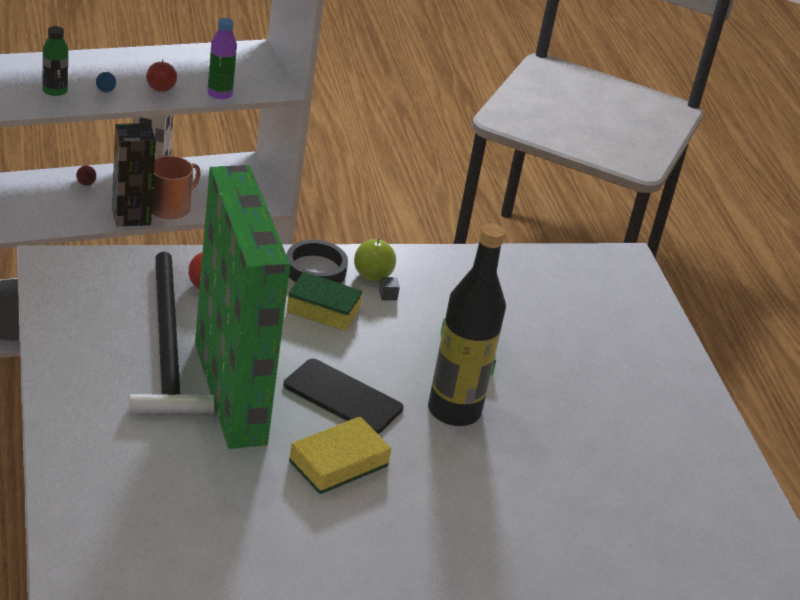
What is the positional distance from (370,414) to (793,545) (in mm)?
584

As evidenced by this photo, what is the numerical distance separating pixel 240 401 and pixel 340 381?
21.3 cm

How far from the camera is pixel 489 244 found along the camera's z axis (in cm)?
202.8

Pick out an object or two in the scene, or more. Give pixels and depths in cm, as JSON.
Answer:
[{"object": "box", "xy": [240, 305], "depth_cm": 195.1}]

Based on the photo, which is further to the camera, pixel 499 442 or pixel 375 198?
pixel 375 198

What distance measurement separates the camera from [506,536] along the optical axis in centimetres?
202.4

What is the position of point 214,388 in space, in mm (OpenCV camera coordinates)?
(-248, 118, 2135)

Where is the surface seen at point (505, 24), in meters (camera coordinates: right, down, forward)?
(0.325, -0.849, 4.916)

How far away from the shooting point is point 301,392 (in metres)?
2.18

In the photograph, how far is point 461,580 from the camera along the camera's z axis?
1.95m

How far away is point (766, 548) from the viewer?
6.807 ft

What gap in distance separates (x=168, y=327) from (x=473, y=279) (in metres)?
0.45

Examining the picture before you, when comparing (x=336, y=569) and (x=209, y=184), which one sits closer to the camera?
(x=336, y=569)

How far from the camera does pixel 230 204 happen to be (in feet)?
6.57

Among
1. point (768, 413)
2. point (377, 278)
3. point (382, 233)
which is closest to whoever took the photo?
point (377, 278)

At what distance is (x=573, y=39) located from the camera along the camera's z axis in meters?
4.90

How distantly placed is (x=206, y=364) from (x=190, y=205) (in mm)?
1222

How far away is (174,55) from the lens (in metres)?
3.30
